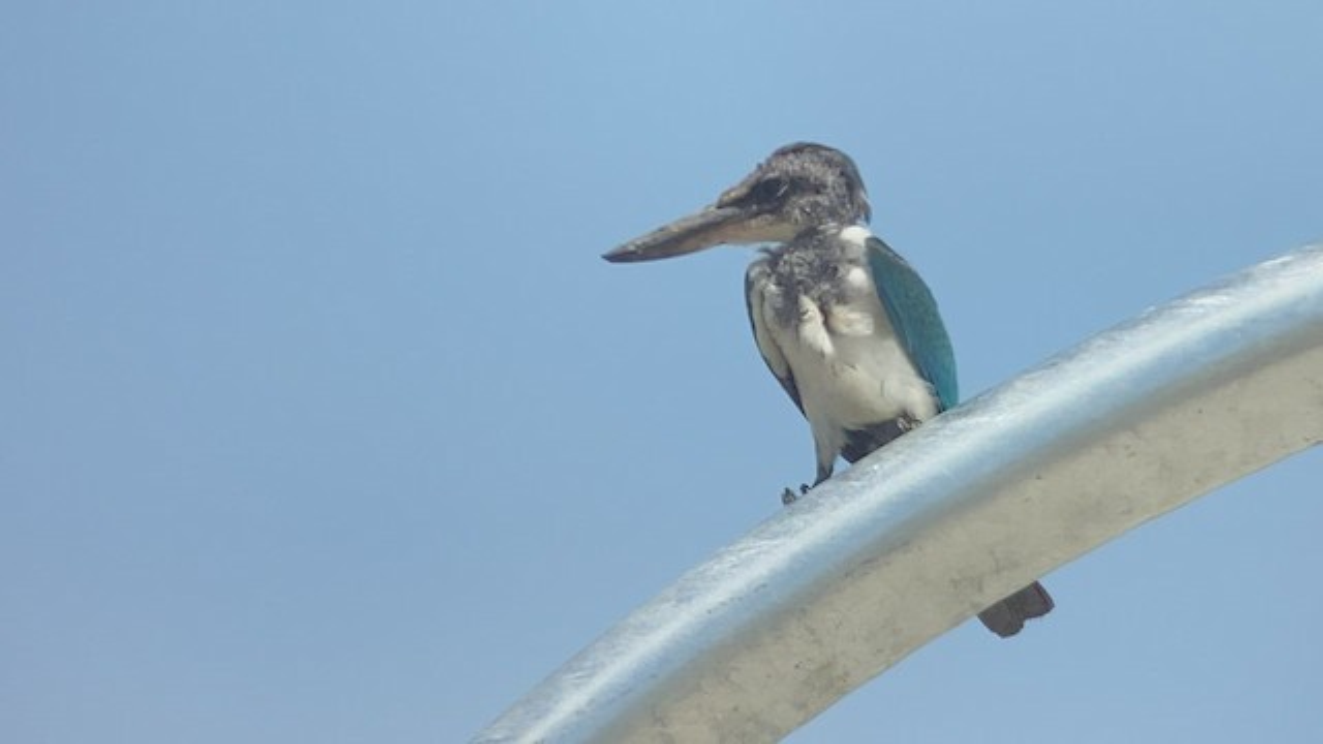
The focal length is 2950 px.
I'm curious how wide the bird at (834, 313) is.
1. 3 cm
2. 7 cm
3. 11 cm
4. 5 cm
2.
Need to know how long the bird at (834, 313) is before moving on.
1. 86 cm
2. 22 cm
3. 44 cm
2.
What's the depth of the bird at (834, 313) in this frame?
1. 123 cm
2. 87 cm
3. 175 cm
1.
